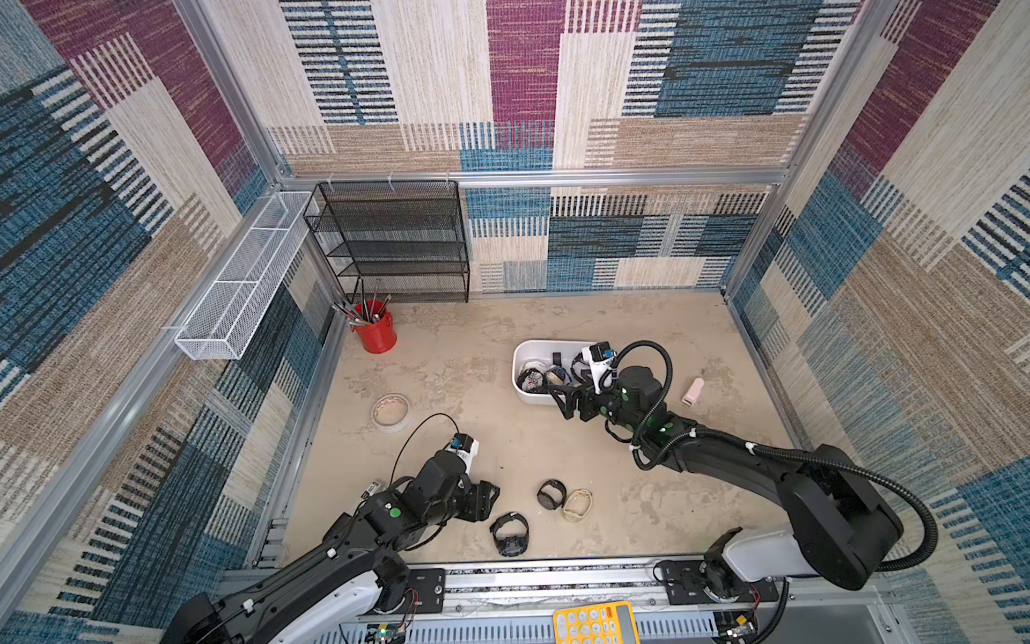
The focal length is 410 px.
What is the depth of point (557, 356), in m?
1.062
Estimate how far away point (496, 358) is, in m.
1.088
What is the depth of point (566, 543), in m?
0.811
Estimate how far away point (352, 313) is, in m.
1.037
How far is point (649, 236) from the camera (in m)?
1.132
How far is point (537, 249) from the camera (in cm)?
115.4
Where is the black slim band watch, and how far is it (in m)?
(552, 494), 0.862 m
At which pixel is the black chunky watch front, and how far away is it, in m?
(511, 544), 0.762 m
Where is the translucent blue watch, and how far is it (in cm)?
(556, 376), 98.1 cm
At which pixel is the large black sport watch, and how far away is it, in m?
(530, 379), 1.023 m
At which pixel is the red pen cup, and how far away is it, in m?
(379, 336), 1.100 m
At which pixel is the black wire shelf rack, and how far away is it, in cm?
(403, 241), 111.8 cm
